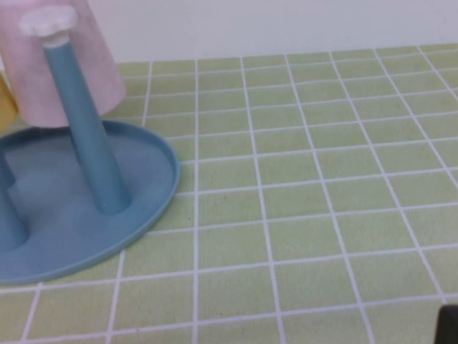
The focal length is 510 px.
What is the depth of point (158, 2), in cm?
53.0
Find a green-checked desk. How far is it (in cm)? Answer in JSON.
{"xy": [355, 184], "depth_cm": 40.6}
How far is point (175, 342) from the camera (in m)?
0.299
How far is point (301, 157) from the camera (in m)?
0.434
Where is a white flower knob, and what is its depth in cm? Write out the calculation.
Location: (46, 21)
Endpoints: (48, 6), (48, 46)
Size in the image = 46 - 6 = 40 px
Actual size ≈ 2.4 cm
Depth = focal length * actual size / size in the image = 510 * 2.4 / 40 = 30.6 cm
